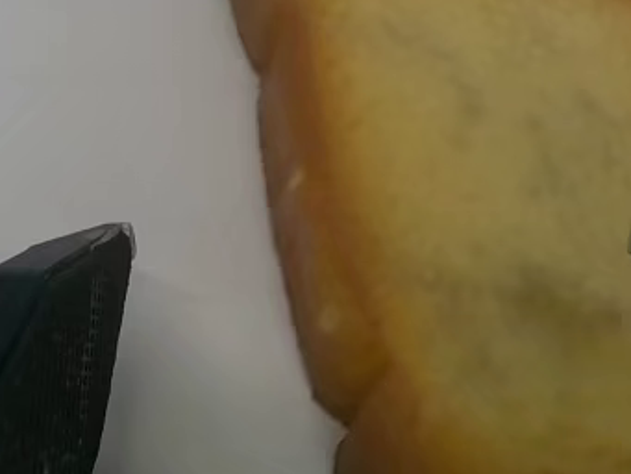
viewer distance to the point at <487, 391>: 104mm
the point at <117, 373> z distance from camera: 107mm
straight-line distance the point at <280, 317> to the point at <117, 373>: 28mm
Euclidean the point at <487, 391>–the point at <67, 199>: 71mm
